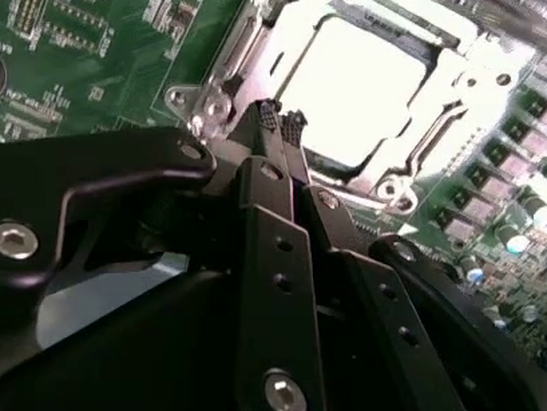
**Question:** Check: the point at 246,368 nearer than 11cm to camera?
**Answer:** Yes.

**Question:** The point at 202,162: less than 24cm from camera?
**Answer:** Yes.

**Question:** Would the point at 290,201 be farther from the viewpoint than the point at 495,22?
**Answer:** No.

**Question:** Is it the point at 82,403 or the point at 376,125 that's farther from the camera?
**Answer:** The point at 376,125 sits farther back.

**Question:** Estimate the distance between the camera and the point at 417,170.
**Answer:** Its depth is about 19.4cm.

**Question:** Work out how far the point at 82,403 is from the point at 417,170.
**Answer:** About 15.6cm.

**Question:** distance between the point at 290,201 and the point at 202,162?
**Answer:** Roughly 2.1cm.

